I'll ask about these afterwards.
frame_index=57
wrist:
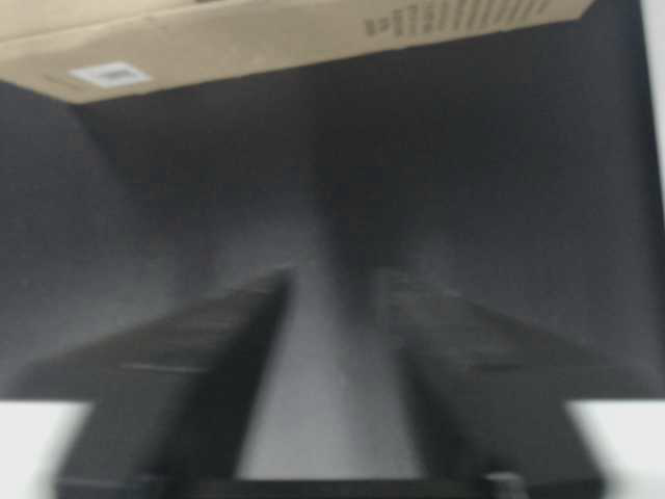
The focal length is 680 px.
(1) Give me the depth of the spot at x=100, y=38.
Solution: 19.5 centimeters
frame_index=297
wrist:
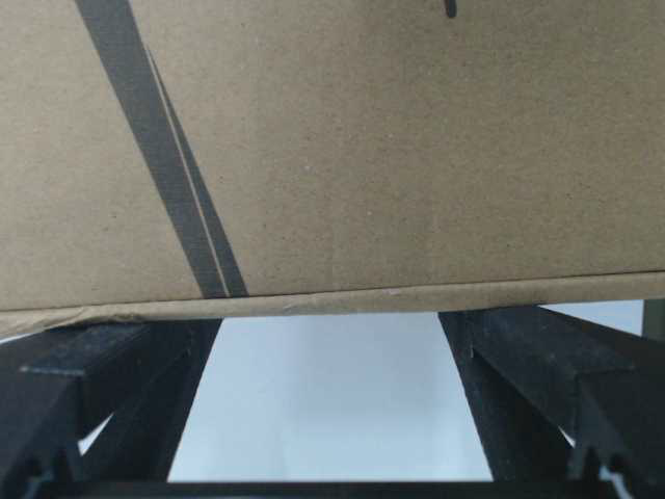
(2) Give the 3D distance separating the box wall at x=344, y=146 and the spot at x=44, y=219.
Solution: 5.2 centimeters
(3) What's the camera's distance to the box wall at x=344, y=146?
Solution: 10.9 centimeters
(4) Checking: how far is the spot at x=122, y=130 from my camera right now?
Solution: 10.8 centimeters
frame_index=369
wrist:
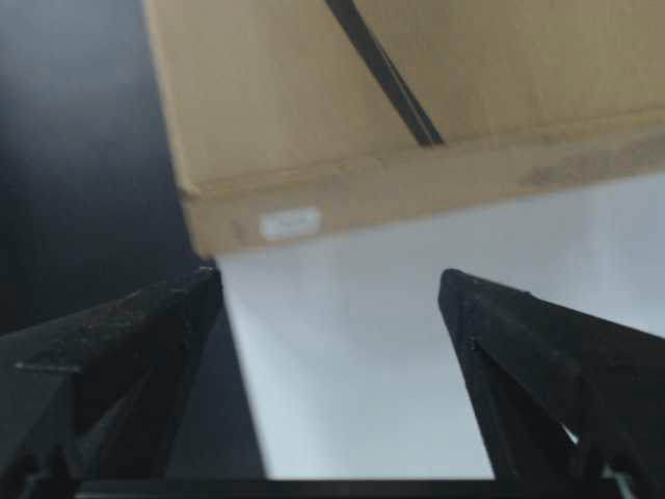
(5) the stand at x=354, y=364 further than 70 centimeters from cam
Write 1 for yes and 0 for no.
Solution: 0
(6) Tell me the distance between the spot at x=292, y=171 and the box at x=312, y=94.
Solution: 3.0 centimeters
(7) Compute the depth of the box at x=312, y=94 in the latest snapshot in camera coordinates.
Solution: 24.2 centimeters
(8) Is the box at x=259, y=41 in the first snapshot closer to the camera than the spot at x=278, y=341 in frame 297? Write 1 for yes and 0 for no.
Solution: 1
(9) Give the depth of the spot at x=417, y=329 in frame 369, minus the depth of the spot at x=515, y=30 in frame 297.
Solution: 24.3 centimeters
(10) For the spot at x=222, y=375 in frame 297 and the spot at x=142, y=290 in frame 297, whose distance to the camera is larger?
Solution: The spot at x=222, y=375 in frame 297
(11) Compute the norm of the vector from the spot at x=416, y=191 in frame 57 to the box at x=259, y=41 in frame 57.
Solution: 7.4 centimeters
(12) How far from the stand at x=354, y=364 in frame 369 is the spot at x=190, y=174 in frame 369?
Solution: 14.7 centimeters
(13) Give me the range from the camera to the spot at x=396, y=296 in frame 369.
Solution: 34.8 centimeters
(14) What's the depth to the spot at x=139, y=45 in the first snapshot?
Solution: 20.4 centimeters
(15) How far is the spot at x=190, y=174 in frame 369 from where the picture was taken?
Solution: 23.3 centimeters
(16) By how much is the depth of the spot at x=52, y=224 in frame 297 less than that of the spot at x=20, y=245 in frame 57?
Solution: 14.8 centimeters
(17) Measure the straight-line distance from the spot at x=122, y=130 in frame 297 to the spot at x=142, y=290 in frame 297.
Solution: 2.7 centimeters
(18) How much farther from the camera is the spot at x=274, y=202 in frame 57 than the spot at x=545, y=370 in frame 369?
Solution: 14.8 centimeters
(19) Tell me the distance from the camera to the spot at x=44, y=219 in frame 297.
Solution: 11.3 centimeters
